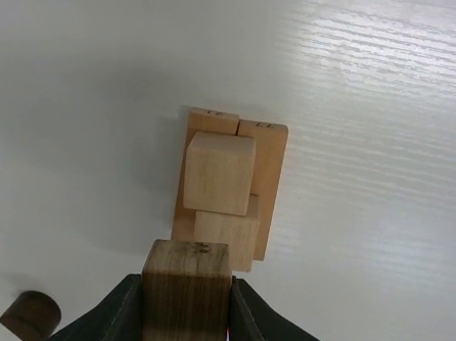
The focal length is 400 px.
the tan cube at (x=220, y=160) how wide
30 millimetres
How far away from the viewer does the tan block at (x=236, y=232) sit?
191 millimetres
